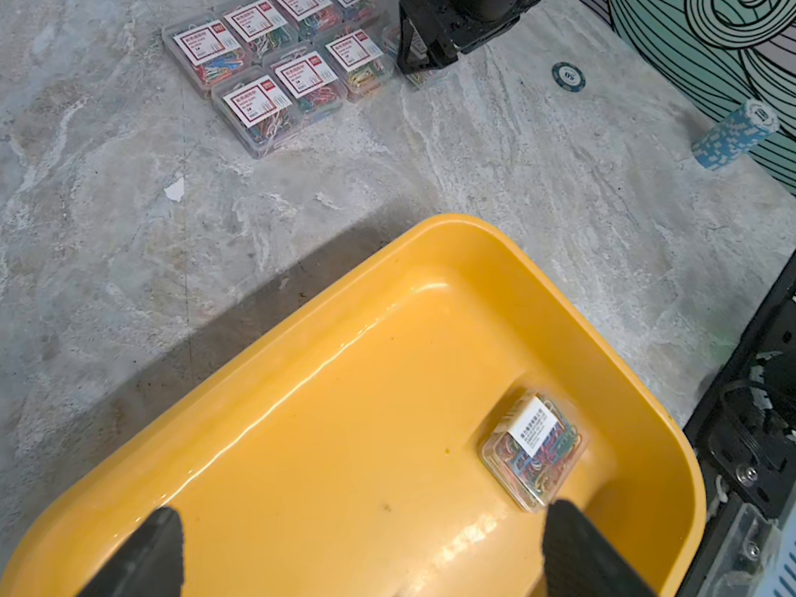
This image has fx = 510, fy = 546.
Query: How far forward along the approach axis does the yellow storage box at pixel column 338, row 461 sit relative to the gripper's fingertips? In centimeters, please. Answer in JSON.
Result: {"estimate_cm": 17.1}
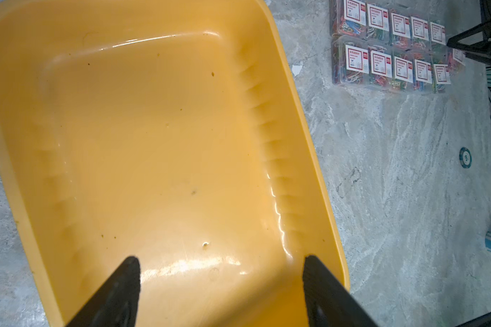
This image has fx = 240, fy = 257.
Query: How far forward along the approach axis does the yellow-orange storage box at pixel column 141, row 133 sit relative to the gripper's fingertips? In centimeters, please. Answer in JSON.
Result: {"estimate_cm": 16.4}
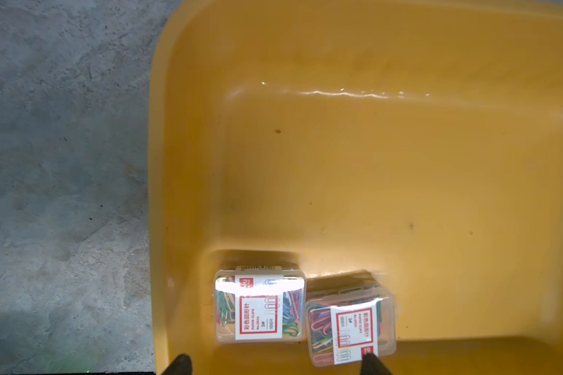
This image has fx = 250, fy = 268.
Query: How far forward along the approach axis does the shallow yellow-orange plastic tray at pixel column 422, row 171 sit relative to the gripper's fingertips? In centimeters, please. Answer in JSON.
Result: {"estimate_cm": 13.7}
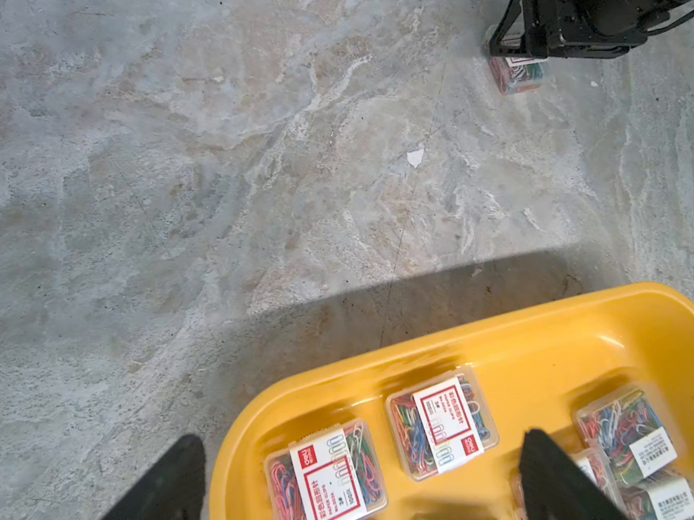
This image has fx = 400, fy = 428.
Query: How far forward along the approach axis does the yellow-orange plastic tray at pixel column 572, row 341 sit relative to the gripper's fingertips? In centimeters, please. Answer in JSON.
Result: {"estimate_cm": 19.3}
